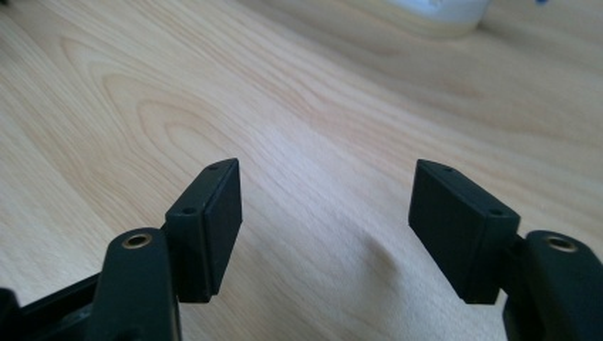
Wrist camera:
**Find the depth of point 66,212. Reply in plain English.**
Point 66,212 appears at a camera distance of 125 millimeters.

**Point 295,20 from point 238,250, distance? Reply in plain English.**
As the crow flies, point 295,20 to point 238,250 is 153 millimeters.

**Depth of point 145,50 from the viewer? Reply in plain English.**
Seen from the camera, point 145,50 lies at a depth of 179 millimeters.

**What's the distance to point 295,20 from the camera position? Reply in plain English.**
Point 295,20 has a depth from the camera of 200 millimeters.

**Report the point-to-point distance between point 272,77 and point 371,36. Reply in plain English.**
From point 272,77 to point 371,36 it is 73 millimeters.

**please estimate depth for point 542,242
Reply in plain English.**
The z-distance from the camera to point 542,242 is 63 millimeters.

